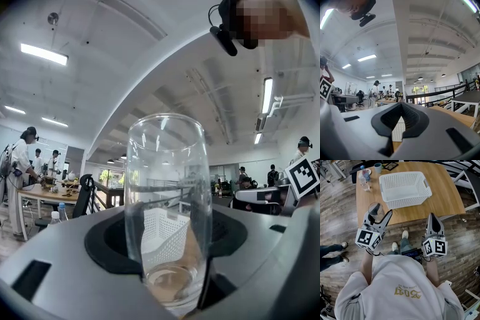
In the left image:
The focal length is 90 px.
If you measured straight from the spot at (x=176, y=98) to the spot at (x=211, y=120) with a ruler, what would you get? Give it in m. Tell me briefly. The spot at (x=211, y=120) lies at a distance from the spot at (x=176, y=98) of about 1.867 m.
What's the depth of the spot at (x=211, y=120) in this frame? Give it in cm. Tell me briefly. Looking through the camera, the spot at (x=211, y=120) is about 346.7 cm away.
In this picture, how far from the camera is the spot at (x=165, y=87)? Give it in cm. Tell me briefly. The spot at (x=165, y=87) appears at a camera distance of 226.9 cm.
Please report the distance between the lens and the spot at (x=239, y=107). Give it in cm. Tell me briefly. The estimated depth of the spot at (x=239, y=107) from the camera is 229.5 cm.
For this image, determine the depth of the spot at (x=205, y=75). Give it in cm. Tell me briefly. From where the picture was taken, the spot at (x=205, y=75) is about 162.8 cm away.
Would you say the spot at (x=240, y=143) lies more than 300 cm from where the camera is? Yes
